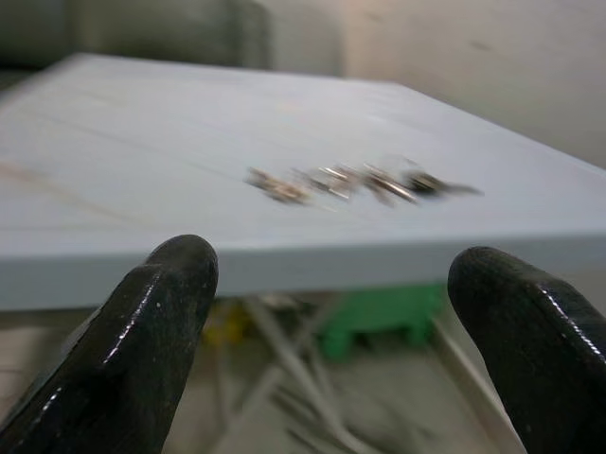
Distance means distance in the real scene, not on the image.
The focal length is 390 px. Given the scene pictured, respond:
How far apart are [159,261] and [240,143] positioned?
15.77 inches

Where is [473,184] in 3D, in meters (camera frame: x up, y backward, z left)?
(0.040, -0.417, -0.180)

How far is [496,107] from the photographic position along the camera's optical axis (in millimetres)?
923

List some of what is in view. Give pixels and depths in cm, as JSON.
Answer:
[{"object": "keys", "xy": [360, 181], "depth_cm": 39.6}]

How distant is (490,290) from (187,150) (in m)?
0.396

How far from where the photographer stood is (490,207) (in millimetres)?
373

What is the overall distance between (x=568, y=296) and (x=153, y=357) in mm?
75

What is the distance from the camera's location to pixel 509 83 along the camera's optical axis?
89.6 centimetres

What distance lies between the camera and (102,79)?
29.56 inches

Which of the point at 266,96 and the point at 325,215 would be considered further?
the point at 266,96

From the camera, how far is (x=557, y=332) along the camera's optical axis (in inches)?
2.53

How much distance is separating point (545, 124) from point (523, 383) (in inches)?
37.44

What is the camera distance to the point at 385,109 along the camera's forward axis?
2.477 ft

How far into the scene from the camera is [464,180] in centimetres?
42.7

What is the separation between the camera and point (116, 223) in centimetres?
28.5

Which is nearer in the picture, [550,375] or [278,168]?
[550,375]

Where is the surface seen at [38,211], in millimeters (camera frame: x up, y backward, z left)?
(8, -288, 202)

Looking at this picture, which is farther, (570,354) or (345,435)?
(345,435)
